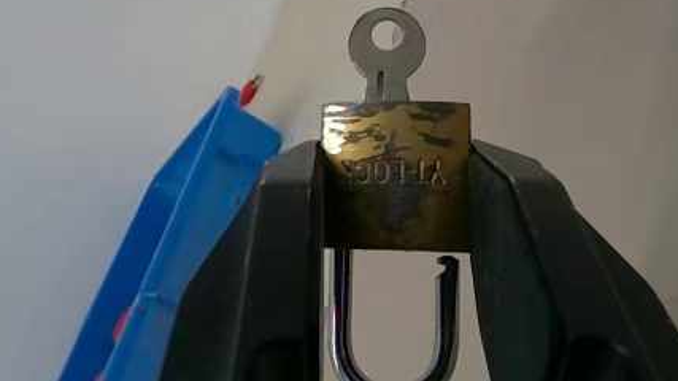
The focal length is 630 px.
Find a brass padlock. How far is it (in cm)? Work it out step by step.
Pixel: (396, 151)
Edges: (323, 128), (469, 130)
Size in pixels = √((469 − 323)² + (130 − 128)²) = 146 px
Physical size ≈ 2.2 cm
Distance = focal length × physical size ÷ size in pixels = 630 × 2.2 ÷ 146 = 9.5 cm
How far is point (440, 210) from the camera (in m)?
0.089
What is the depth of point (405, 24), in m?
0.106
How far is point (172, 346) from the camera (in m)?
0.061
